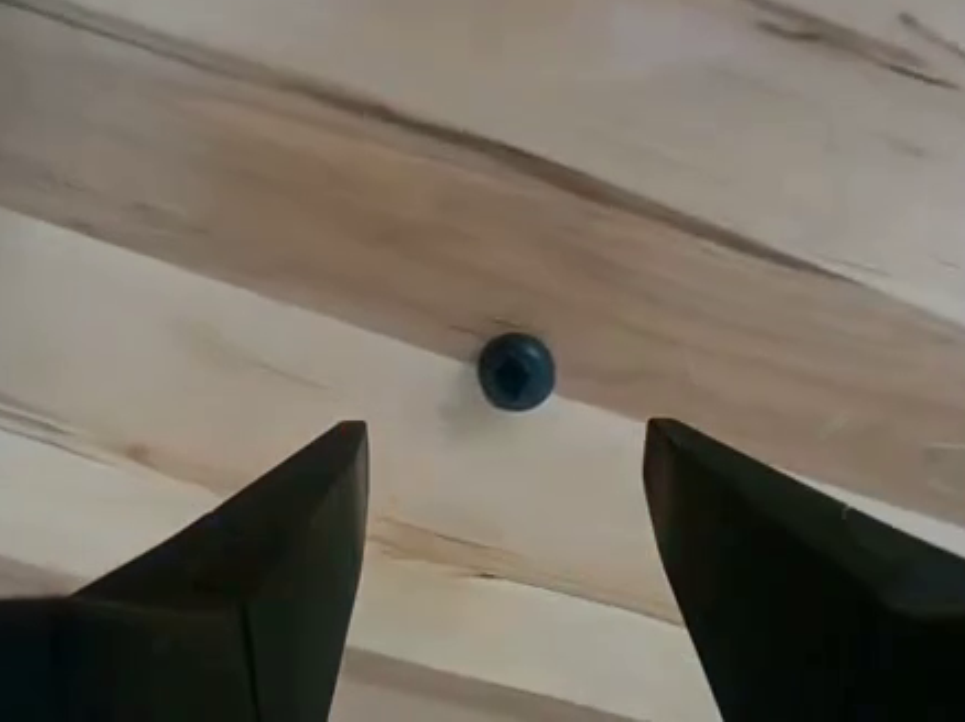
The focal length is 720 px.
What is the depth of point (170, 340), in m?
0.144
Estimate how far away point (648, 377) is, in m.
0.152
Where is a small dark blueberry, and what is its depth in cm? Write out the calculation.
Location: (516, 370)
Opposite edges: (503, 333), (529, 410)
Span in pixels = sqrt((529 - 503)**2 + (410 - 333)**2) = 81 px
True span ~ 1.6 cm
Depth = focal length * true span / span in pixels = 720 * 1.6 / 81 = 14.2 cm
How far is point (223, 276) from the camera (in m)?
0.139
